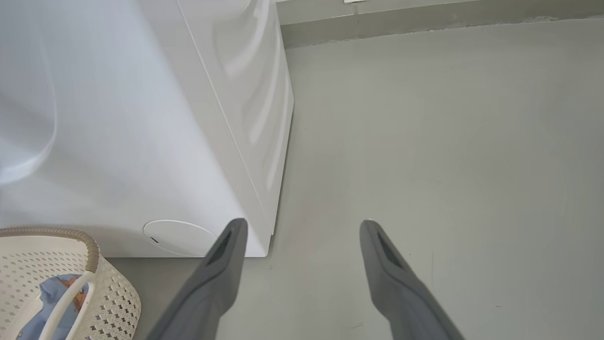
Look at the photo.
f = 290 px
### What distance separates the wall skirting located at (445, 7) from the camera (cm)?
Around 80.4 cm.

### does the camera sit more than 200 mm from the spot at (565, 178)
yep

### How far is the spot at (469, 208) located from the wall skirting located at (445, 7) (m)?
I'd say 0.647 m.

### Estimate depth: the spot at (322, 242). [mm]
435 mm or so.

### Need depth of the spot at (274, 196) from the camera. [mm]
463 mm from the camera.

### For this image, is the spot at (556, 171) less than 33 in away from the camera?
yep

